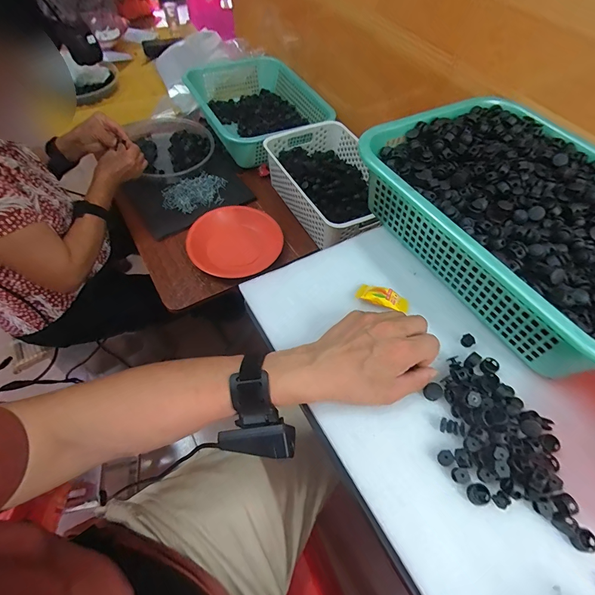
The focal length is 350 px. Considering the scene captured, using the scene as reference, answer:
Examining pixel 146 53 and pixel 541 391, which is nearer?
pixel 541 391

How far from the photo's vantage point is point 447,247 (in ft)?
1.269

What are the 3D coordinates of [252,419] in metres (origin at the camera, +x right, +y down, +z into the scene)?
(-0.043, 0.117, 0.331)

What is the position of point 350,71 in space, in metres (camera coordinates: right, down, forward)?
(0.171, -0.733, 1.128)

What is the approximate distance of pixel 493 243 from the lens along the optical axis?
37.1 cm

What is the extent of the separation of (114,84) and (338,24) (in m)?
0.712

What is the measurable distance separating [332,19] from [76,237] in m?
0.965

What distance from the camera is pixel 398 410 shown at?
344 millimetres

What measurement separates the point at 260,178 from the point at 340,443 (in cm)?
70.9

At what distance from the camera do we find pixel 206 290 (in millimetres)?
684

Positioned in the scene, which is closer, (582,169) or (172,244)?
(582,169)

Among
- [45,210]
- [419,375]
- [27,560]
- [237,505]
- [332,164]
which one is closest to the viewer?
[27,560]

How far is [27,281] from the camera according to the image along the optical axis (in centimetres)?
66.6

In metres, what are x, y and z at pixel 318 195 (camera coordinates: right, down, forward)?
(0.045, -0.215, 0.730)

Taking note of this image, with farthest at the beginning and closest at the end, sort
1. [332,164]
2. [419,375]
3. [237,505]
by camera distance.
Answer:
[332,164] > [237,505] > [419,375]

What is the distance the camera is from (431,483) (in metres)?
0.314

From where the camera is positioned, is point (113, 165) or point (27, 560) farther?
point (113, 165)

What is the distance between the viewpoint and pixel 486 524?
0.296 meters

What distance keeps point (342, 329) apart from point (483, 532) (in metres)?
0.208

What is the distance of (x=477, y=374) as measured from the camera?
363mm

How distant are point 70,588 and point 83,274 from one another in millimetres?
582

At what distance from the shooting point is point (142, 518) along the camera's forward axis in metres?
0.410

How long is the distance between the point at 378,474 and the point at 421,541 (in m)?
0.059
